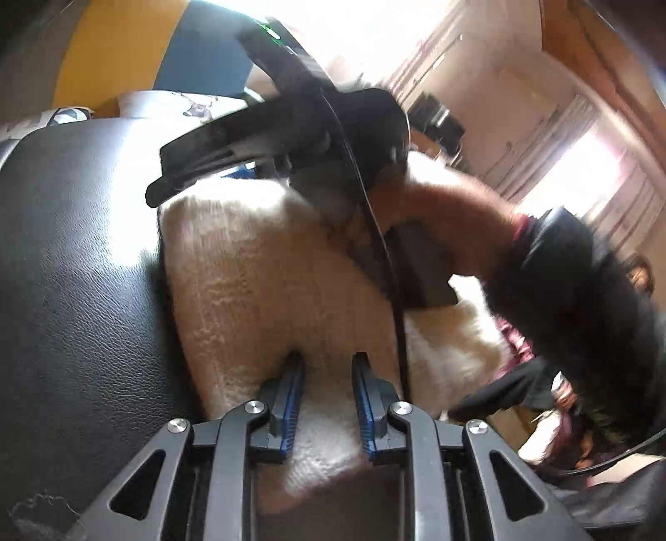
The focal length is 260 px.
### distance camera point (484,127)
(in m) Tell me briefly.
Looks like 2.15 metres.

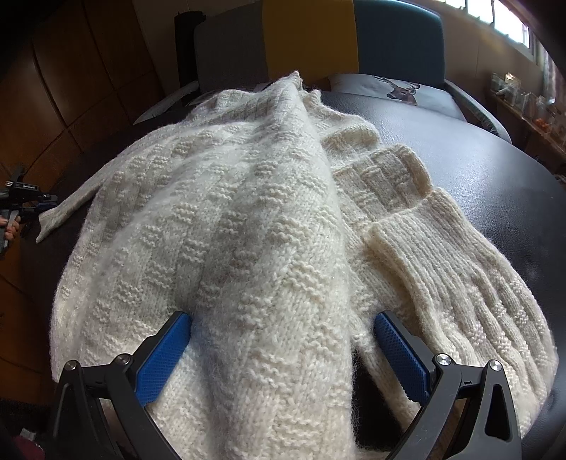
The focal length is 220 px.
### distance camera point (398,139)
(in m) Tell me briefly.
Looks like 0.30 metres.

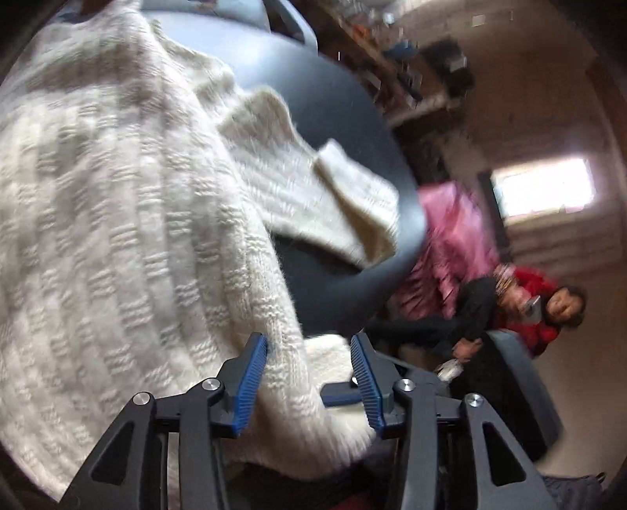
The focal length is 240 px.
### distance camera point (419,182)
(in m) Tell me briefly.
Looks like 2.55 metres.

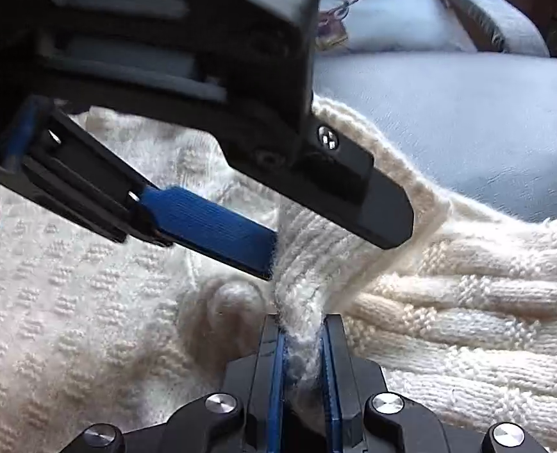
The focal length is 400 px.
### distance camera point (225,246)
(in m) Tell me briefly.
Looks like 0.14 metres.

